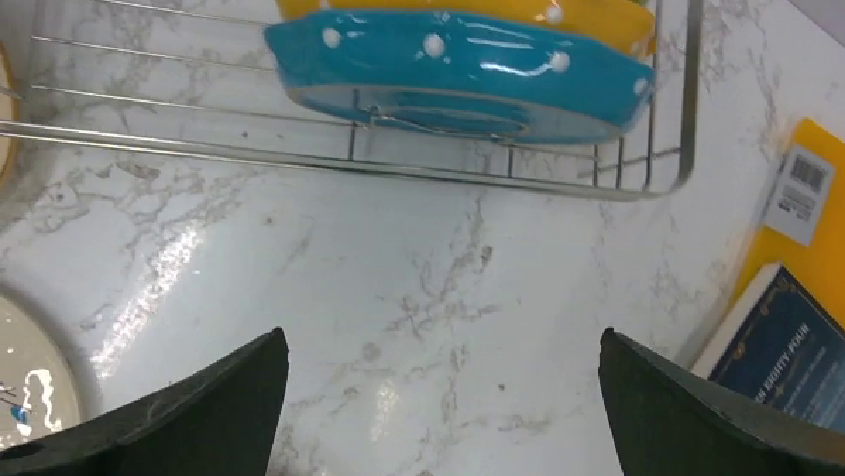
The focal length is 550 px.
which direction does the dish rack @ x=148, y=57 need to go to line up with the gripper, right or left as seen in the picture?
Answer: right
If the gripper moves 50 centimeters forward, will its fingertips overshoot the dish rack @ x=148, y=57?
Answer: yes
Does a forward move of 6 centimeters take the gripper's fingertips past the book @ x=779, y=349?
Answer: no
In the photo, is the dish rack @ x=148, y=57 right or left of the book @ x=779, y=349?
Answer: left
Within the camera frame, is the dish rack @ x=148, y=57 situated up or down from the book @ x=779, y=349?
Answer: up
